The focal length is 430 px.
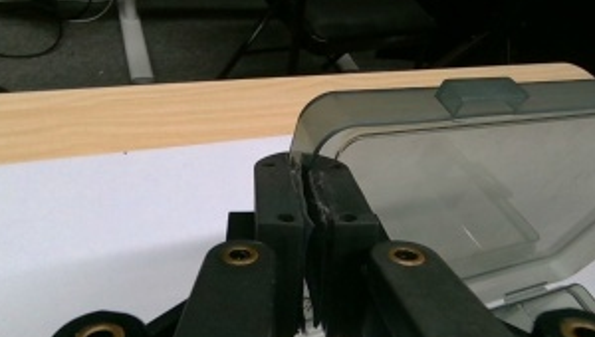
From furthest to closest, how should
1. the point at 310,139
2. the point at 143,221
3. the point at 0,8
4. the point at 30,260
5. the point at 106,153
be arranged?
the point at 0,8, the point at 106,153, the point at 143,221, the point at 30,260, the point at 310,139

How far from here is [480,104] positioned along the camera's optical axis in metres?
0.111

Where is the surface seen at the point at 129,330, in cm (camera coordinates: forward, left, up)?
(5.9, 2.4, -2.3)

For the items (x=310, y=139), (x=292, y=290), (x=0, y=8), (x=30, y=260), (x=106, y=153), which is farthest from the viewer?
(x=0, y=8)

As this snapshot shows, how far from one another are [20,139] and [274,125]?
200mm

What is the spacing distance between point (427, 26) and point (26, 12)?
130.6 cm

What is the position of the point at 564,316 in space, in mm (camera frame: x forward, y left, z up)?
(63, -39, -21)

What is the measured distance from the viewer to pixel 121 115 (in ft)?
1.138

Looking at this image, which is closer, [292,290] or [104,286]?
[292,290]

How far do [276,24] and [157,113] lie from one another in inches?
52.26

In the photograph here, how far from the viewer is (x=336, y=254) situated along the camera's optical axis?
0.268ft

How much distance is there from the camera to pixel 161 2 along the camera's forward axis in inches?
66.34

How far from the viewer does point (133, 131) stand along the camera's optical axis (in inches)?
13.32

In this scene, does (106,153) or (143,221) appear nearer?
(143,221)

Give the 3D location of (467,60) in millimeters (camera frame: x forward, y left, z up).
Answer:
(1510, -569, 362)

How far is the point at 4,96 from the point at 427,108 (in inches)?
13.79

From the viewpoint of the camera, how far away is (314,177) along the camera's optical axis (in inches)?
3.98

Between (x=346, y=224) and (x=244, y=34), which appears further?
(x=244, y=34)

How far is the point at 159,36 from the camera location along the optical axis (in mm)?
1523

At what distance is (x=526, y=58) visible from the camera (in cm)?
137.6

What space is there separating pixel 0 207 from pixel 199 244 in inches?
4.70

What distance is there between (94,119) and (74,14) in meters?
1.400

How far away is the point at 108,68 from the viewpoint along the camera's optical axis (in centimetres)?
134.2
